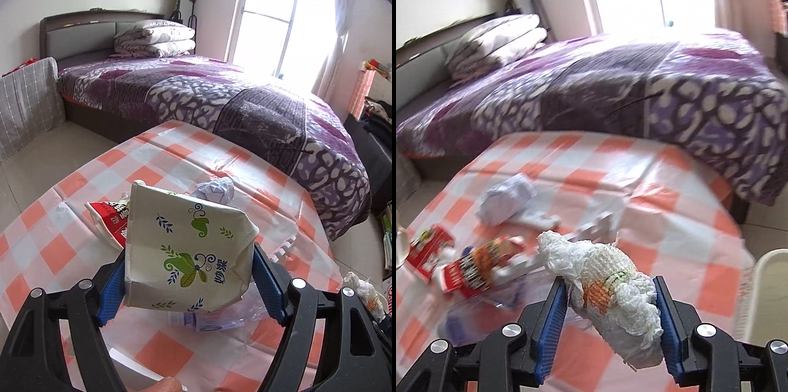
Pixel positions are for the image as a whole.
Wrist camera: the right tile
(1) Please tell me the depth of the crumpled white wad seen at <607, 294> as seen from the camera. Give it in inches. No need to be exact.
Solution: 4
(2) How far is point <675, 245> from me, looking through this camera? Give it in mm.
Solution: 264
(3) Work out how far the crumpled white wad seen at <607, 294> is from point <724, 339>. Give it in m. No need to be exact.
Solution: 0.05
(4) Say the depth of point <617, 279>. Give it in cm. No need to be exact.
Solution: 10
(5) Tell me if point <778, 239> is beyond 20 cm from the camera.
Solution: yep
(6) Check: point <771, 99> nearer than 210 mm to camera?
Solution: nope
